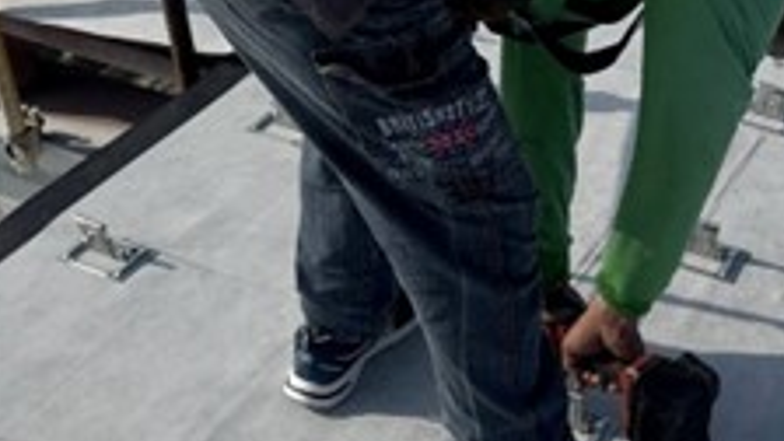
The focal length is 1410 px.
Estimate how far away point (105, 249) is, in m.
3.416
